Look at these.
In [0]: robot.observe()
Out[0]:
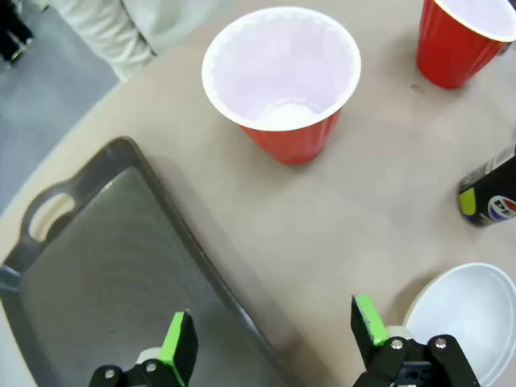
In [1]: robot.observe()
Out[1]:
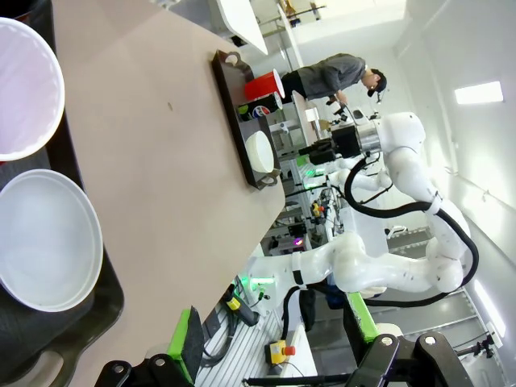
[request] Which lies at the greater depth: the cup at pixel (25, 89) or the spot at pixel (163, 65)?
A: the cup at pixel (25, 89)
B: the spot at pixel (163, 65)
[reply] B
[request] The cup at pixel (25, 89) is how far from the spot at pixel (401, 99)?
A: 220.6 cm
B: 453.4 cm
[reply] B
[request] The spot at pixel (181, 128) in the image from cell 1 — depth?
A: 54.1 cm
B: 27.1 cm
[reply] A
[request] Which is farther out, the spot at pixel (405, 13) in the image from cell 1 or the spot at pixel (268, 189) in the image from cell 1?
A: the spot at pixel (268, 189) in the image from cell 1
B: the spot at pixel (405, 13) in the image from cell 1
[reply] B
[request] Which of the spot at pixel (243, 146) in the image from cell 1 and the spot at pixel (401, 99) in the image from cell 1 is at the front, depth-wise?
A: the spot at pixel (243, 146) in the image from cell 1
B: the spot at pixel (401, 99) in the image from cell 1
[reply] A
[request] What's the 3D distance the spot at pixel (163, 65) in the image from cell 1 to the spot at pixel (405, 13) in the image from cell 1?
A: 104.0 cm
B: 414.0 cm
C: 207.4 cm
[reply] B
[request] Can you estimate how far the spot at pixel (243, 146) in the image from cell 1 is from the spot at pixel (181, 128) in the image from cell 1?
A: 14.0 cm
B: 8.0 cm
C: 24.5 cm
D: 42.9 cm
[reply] C
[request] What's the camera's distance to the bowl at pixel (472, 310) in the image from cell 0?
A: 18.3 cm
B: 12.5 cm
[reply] A
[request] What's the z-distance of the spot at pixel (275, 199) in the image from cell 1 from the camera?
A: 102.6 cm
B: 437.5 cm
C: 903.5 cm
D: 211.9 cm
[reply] A
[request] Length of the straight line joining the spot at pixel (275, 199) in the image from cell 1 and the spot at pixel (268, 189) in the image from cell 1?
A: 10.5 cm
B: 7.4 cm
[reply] B
